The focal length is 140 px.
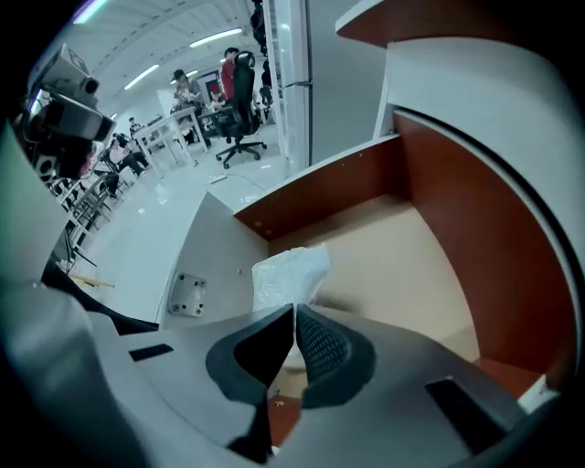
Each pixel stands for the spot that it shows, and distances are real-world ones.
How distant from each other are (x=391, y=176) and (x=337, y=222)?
0.390 ft

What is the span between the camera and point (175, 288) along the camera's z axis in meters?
0.11

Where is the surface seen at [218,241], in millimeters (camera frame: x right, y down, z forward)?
(-106, 9, 178)

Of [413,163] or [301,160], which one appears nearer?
[413,163]

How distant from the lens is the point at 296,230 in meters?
0.27

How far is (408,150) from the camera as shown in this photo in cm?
13.2

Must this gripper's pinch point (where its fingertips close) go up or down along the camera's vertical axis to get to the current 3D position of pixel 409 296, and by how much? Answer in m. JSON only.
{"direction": "down", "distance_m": 0.027}

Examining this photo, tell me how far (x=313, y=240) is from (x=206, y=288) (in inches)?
7.13

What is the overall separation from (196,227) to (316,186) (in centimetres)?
17.4

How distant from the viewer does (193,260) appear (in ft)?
0.44

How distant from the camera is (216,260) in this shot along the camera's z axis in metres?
0.16

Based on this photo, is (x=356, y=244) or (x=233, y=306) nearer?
(x=233, y=306)

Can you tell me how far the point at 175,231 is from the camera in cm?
97.9

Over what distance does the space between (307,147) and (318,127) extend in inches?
3.65

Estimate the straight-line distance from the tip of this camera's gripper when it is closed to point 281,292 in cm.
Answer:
2.5

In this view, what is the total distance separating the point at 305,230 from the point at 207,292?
0.19 meters

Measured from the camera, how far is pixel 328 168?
0.569 ft

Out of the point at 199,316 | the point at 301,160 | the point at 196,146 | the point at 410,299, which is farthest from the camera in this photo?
the point at 196,146

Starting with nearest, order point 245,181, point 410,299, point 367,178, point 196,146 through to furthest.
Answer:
point 410,299
point 367,178
point 245,181
point 196,146

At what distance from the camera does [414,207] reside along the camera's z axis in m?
0.18

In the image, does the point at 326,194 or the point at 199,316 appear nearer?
the point at 199,316

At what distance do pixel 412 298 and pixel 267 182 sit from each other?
1.28 m

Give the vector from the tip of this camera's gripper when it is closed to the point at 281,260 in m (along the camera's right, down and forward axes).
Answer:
(-0.005, -0.026, 0.036)

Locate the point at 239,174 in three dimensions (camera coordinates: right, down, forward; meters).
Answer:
(-0.570, -0.639, 1.309)

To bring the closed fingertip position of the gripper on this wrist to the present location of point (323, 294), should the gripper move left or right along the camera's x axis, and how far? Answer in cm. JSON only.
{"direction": "right", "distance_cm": 5.2}

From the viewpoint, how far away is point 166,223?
104.8 centimetres

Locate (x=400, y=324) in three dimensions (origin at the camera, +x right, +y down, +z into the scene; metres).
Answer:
(0.137, 0.113, 0.131)
